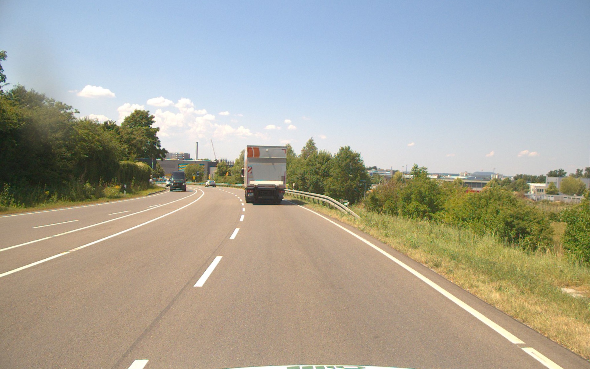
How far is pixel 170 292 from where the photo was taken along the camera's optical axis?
6.98 metres

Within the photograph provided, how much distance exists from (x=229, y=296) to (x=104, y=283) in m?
2.09

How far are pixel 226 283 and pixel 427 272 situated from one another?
3.53 metres

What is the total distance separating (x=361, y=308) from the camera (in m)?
6.18

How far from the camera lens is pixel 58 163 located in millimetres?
33978

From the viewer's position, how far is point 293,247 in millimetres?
11966

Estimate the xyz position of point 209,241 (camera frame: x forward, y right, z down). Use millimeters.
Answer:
(12907, -2348, 1492)

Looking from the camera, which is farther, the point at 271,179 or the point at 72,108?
the point at 72,108

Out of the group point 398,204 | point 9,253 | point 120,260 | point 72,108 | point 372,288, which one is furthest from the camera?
point 398,204

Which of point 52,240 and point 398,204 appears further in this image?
point 398,204

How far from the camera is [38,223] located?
1760cm

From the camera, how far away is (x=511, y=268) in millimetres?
8765

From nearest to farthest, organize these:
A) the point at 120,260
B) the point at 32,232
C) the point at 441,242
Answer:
the point at 120,260 < the point at 441,242 < the point at 32,232

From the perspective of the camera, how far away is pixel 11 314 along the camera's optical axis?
18.7 feet

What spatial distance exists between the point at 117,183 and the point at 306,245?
42218mm

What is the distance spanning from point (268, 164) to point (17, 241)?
19468mm

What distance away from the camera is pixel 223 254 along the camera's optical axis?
10486mm

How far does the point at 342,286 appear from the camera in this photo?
7458 millimetres

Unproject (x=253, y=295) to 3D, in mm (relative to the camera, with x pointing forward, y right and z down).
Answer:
(6776, -632, 1490)

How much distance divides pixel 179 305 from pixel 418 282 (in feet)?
12.2

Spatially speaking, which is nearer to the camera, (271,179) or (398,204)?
(271,179)

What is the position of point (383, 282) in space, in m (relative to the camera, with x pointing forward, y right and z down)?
(7.86, 1.33, 1.53)

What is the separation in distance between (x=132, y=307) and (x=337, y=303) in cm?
257
